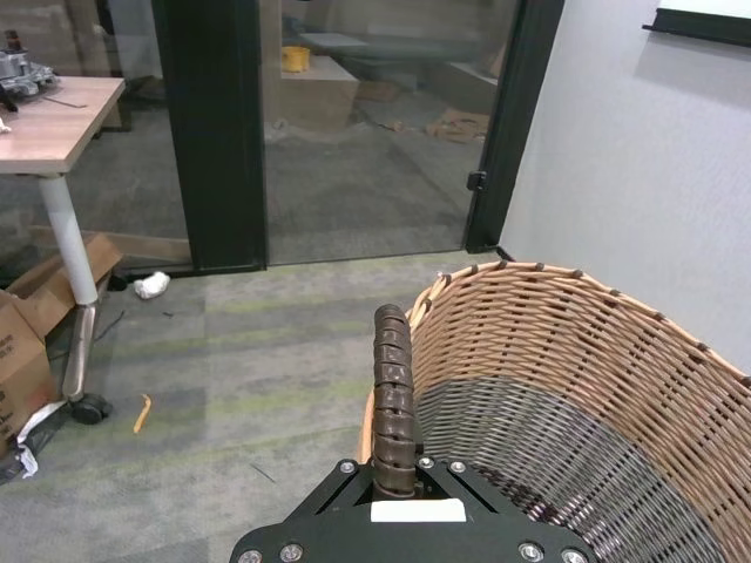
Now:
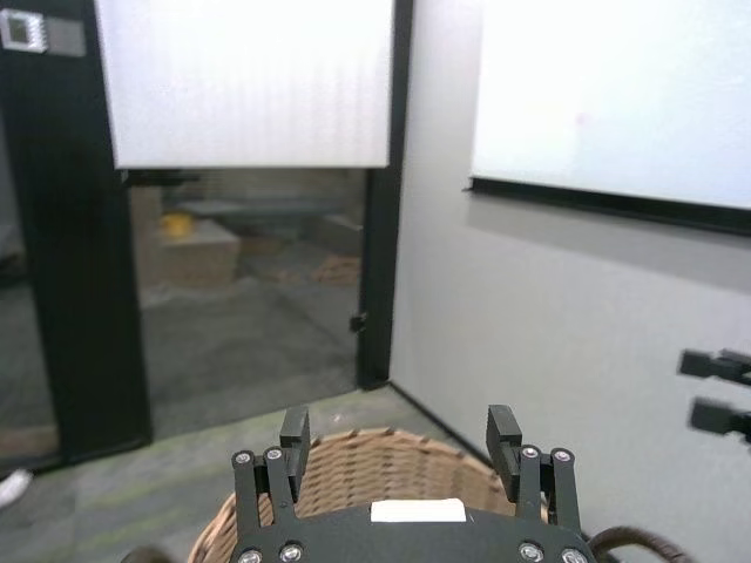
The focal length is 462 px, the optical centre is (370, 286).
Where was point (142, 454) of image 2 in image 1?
[259, 276]
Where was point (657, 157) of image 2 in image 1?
out of view
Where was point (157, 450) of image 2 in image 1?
[272, 275]
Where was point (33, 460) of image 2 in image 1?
[170, 265]
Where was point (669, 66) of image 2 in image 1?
out of view
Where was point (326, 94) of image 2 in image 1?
out of view
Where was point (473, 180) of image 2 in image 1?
[658, 12]
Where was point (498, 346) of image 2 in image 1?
[633, 224]
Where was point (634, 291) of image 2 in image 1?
out of view
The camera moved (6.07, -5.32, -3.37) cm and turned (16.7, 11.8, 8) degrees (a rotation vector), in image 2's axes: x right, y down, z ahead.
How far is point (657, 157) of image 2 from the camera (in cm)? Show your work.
Match in image 1: out of view, so can't triangulate
Depth by eye ≈ 107.5 cm
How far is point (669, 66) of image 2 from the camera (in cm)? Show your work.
Match in image 1: out of view, so can't triangulate
Depth by eye ≈ 103.0 cm
